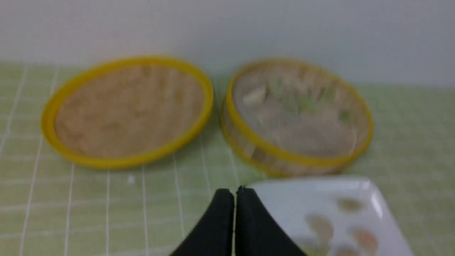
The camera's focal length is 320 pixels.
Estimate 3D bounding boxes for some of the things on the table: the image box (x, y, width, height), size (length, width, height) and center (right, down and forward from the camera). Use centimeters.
round yellow-rimmed basket: [41, 56, 172, 113]; [24.1, 23.3, 8.1]; [-14.8, -3.4, 49.1] cm
round yellow-rimmed basket: [220, 58, 153, 119]; [24.6, 23.9, 6.6]; [11.9, -2.4, 56.5] cm

